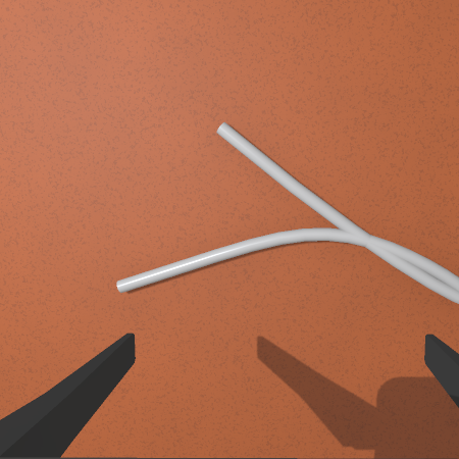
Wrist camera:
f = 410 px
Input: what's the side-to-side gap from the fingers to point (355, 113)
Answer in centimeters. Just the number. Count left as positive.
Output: -3.8
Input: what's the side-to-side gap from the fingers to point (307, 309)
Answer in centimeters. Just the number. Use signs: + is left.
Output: -1.4
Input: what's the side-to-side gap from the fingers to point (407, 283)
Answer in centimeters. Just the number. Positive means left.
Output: -6.7
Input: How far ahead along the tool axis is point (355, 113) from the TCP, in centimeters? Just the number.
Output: 7.4
